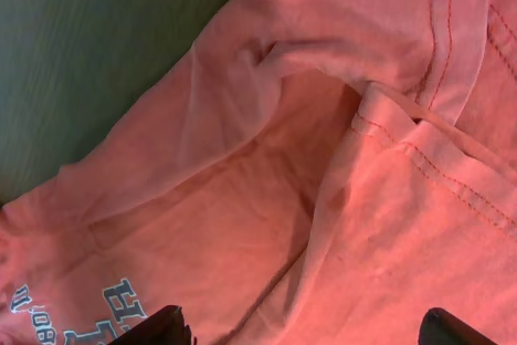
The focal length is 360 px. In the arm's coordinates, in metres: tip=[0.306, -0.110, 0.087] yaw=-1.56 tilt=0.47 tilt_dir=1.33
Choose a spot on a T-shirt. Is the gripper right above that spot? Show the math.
T-shirt: at (380, 163)
Going straight down, the gripper lands at: (389, 211)
Error right in the image ≈ -0.006 m
Error up in the image ≈ 0.024 m
Image right, in the arm's axes = (cos(yaw), sin(yaw)) = (cos(-1.56), sin(-1.56)) = (0.011, -1.000)
Image up, in the arm's axes = (-sin(yaw), cos(yaw)) = (1.000, 0.011)
Move = error right * image right + error up * image up = -0.006 * (0.011, -1.000) + 0.024 * (1.000, 0.011) = (0.024, 0.006) m
New position = tip + move = (0.306, -0.110) + (0.024, 0.006) = (0.330, -0.104) m
Distance to move = sqrt(0.024^2 + 0.006^2) = 0.025 m
Lined up (within 0.02 m)? 0.025 >= 0.02, so no
